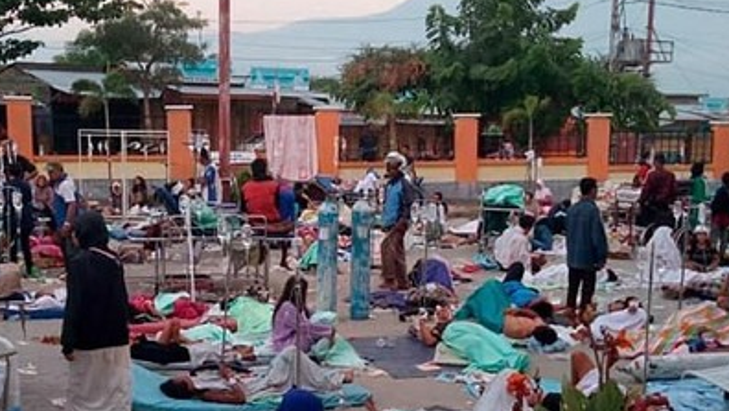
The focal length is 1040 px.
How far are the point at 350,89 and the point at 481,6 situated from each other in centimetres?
496

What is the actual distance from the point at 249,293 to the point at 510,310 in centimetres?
367

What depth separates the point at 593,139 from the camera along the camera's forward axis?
2990 centimetres

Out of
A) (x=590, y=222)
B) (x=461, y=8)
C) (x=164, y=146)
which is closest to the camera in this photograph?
(x=590, y=222)

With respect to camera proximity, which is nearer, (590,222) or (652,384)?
(652,384)

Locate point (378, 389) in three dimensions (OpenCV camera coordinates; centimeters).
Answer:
(12, 163, 913)

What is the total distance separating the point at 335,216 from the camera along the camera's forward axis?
41.0 ft

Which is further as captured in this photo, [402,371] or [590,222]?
[590,222]

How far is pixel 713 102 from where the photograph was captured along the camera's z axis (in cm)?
5711

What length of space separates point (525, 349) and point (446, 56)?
75.5 ft

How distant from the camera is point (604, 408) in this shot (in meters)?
4.86

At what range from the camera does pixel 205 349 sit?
9995 millimetres

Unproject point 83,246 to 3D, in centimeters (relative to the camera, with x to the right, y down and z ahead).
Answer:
(-196, 28, 719)

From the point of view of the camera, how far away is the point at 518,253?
606 inches

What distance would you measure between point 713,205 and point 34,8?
64.1 ft

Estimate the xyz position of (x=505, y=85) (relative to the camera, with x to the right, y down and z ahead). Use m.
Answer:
(4.26, -3.61, 31.85)

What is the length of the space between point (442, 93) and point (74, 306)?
2601 cm

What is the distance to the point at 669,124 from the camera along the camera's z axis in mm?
34829

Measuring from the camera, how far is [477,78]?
3202 centimetres

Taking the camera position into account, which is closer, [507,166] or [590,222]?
[590,222]

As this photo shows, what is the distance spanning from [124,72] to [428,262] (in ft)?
72.1

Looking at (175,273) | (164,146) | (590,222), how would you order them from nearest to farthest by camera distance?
(590,222) → (175,273) → (164,146)

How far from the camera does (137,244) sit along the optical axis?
1672 cm
